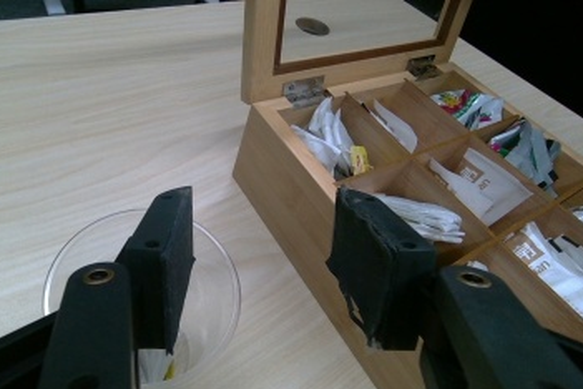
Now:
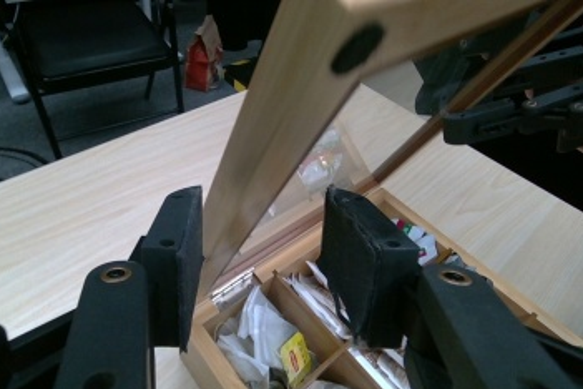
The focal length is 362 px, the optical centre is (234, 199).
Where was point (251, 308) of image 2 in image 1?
[323, 111]
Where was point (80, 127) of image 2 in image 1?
hidden
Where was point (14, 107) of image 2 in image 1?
hidden
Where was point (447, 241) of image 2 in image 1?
[515, 110]
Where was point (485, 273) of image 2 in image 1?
[552, 138]
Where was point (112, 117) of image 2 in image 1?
hidden
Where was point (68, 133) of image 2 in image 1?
hidden
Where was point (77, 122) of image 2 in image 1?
hidden
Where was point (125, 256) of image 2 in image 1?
[182, 92]
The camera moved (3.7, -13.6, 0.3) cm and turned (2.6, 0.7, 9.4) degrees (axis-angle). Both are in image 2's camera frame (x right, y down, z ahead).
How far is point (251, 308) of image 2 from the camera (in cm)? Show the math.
Same point in image 1: (323, 111)
Lens distortion: small
Corrected for the turn = (323, 111) rotated by (-2.6, -0.7, -9.4) degrees = (303, 116)
Parallax in y = 116 − 308 = -192 px
Pixels from centre = 116 − 199 = -83 px
Depth = (focal length × move down − pixels from centre × move ahead) ÷ parallax = (362 × (-13.6) − (-83) × 0.3) ÷ (-192) = (-4923.2 − (-24.9)) ÷ (-192) = -4898.3 ÷ (-192) = 25.5 cm
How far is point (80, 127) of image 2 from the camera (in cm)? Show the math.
Same point in image 1: hidden, so can't triangulate
Depth by eye ≈ 145.2 cm
